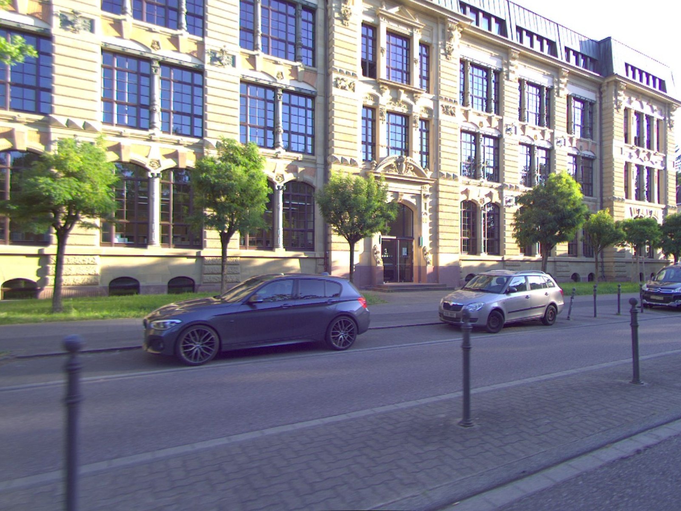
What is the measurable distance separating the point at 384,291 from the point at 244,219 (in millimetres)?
7924

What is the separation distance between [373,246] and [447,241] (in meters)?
5.51

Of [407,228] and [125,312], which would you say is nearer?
[125,312]

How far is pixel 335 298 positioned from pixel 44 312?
28.3 ft

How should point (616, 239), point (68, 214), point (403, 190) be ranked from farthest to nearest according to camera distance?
point (616, 239), point (403, 190), point (68, 214)

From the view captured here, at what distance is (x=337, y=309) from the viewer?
827 centimetres

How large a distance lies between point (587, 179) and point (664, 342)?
30.9 metres

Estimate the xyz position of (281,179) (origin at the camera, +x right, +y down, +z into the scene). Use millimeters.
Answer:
(-2962, -3736, 21838)

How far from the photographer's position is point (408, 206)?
2546 cm

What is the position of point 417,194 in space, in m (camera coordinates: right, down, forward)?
(4.65, -3.52, 24.94)

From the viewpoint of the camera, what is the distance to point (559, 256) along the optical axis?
31473 mm

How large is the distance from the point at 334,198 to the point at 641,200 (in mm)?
33530

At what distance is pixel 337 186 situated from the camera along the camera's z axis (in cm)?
1696

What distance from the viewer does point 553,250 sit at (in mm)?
31234

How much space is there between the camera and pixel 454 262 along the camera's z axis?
85.4 ft

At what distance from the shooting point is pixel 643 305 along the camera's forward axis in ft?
50.5

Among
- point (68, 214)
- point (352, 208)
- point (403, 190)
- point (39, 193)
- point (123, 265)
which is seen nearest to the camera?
point (39, 193)

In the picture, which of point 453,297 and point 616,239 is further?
point 616,239

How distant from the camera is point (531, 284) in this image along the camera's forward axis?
11.4 metres

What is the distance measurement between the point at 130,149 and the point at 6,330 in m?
10.8

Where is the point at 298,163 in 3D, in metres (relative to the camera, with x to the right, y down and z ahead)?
(-2.14, -4.60, 22.03)

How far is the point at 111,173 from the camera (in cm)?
1317

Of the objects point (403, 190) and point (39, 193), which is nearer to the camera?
point (39, 193)
